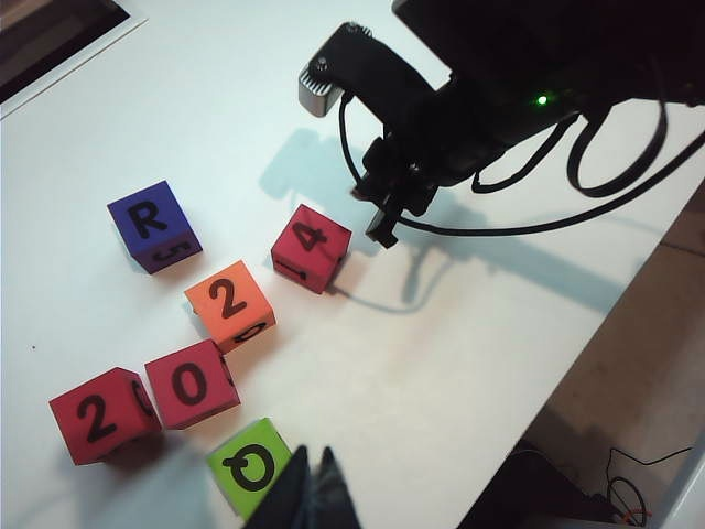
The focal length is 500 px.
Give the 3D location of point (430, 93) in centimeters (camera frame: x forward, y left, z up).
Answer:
(32.5, -4.4, 11.2)

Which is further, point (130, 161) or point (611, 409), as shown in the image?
point (611, 409)

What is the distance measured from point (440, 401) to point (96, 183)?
371 mm

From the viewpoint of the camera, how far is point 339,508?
7.9 cm

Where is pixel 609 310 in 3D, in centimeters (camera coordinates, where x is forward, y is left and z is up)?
(48.4, -23.8, -4.3)

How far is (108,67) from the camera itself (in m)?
0.504

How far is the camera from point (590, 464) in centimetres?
118.1

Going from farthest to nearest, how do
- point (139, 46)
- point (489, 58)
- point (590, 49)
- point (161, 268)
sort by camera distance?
1. point (139, 46)
2. point (161, 268)
3. point (489, 58)
4. point (590, 49)

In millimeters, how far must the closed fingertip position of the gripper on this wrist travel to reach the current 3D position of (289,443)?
341

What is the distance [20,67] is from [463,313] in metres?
0.495

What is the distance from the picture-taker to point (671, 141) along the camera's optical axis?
554 mm

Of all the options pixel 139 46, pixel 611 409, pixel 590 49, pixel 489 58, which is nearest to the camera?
pixel 590 49

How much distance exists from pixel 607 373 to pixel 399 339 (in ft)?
3.321

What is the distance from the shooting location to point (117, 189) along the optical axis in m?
0.466

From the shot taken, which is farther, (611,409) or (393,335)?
(611,409)

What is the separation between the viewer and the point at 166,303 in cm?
43.8

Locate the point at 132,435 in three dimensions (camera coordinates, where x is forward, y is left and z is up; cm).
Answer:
(35.8, 16.3, -12.1)

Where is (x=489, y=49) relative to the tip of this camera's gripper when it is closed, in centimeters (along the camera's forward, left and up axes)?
(15.2, -7.2, 14.5)

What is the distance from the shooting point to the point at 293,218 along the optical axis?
1.342 ft

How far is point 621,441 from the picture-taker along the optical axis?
1206 mm

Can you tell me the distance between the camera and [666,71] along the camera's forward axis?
208 mm

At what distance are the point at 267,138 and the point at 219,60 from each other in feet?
0.340

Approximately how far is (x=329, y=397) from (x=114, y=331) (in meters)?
0.192

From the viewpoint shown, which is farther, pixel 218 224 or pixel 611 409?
pixel 611 409

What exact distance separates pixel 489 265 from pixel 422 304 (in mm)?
80

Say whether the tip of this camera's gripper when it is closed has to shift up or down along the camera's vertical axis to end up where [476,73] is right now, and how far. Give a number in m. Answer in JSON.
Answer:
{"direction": "up", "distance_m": 0.138}

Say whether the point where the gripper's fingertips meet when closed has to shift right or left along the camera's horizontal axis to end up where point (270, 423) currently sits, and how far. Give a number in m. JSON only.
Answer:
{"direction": "left", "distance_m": 0.059}
